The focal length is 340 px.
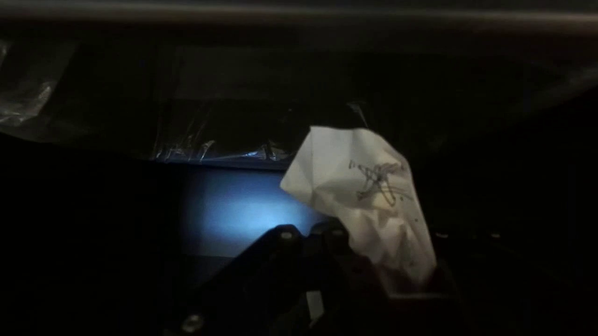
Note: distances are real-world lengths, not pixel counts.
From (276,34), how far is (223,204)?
426 mm

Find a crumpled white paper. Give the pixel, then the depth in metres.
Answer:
(380, 181), 0.135 metres

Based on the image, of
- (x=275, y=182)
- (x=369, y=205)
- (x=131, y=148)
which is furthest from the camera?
(x=275, y=182)

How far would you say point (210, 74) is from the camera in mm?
466

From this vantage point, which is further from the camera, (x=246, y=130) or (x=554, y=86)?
(x=246, y=130)

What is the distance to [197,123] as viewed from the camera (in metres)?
0.470

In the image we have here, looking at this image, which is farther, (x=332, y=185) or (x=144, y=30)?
(x=332, y=185)

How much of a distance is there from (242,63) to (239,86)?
0.031m

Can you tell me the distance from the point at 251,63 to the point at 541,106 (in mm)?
350

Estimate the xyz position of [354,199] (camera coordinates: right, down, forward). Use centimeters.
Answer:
(2.1, 1.2, 13.7)

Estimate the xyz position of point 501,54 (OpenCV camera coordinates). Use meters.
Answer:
(0.058, -0.034, 0.099)

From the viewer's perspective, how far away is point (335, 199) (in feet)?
0.456

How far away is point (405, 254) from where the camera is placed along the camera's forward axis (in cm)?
11.9

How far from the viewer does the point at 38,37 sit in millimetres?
100

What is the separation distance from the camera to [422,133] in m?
0.362

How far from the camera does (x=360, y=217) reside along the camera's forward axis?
0.129 m

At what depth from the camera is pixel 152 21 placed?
89 millimetres

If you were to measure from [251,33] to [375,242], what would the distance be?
8.2 centimetres
